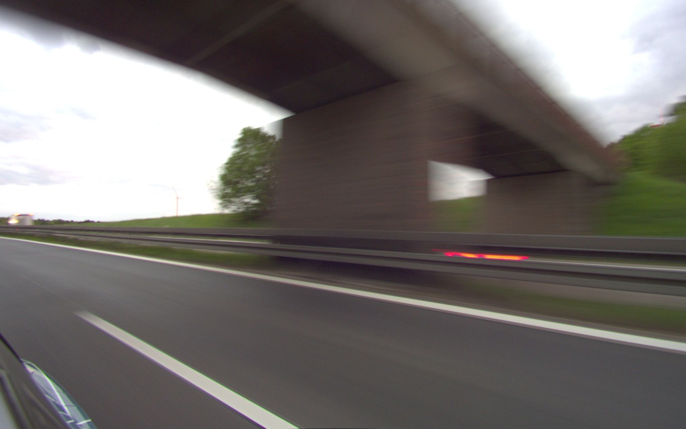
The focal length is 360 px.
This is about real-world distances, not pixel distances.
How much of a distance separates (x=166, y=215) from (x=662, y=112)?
232 feet

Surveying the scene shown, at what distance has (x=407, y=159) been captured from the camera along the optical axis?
25.4ft

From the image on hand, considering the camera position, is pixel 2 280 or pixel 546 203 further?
pixel 546 203

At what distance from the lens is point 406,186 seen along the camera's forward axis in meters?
7.81

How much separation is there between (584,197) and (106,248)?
24044 millimetres

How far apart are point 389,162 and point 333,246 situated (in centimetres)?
246

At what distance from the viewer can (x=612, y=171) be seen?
24519 millimetres

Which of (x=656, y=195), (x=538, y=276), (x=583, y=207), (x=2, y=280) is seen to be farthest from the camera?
(x=656, y=195)

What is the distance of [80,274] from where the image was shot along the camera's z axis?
9742mm

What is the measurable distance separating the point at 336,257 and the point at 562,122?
12.5 meters

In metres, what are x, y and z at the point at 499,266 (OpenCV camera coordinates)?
(2.68, 0.86, 5.91)

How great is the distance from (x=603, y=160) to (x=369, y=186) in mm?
21060

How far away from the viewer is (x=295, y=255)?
357 inches

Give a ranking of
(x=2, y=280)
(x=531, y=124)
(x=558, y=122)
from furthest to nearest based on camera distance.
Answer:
(x=558, y=122)
(x=531, y=124)
(x=2, y=280)

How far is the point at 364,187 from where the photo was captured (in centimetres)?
852

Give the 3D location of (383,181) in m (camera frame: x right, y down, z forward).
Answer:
(1.04, -0.71, 8.14)

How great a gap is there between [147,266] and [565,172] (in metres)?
19.3

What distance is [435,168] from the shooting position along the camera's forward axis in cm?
743

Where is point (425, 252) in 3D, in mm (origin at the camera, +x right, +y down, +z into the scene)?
(1653, 709, 6711)

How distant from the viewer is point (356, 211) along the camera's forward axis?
8680 millimetres

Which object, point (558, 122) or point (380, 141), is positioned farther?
point (558, 122)

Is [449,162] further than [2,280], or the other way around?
[2,280]

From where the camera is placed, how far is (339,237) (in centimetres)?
896
